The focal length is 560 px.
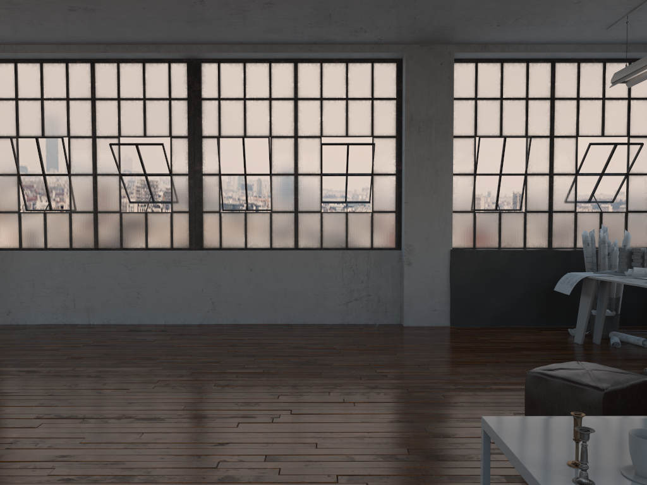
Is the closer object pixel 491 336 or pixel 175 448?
pixel 175 448

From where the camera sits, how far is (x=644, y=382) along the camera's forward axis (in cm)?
272

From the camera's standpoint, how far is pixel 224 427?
3180mm

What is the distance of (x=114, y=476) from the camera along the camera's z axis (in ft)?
8.34

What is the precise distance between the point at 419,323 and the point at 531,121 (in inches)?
109

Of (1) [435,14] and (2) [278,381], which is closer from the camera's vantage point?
(2) [278,381]

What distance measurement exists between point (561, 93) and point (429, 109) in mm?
1667

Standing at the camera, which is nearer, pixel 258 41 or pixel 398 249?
pixel 258 41

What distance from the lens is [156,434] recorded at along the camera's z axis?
10.1 ft

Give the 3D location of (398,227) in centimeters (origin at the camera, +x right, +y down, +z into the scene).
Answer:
(90, -37, 675)

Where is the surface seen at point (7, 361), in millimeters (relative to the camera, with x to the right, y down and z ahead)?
(-2715, 890, 4819)

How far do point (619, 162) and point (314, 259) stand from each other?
378cm

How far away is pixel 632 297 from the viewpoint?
656 centimetres

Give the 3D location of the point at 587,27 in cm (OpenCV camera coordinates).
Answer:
(278, -243, 590)

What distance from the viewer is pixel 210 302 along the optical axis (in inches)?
266

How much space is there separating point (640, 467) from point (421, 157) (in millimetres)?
5289

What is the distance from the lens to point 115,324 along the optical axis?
22.2ft

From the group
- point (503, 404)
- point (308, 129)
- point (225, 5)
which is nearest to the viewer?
point (503, 404)

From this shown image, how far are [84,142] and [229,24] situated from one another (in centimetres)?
235

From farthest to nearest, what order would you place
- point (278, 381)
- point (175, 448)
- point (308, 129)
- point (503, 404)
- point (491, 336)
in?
point (308, 129) → point (491, 336) → point (278, 381) → point (503, 404) → point (175, 448)

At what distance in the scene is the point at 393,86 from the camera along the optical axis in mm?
6709

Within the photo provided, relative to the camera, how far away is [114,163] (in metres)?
6.75

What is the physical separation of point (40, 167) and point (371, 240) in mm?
4075
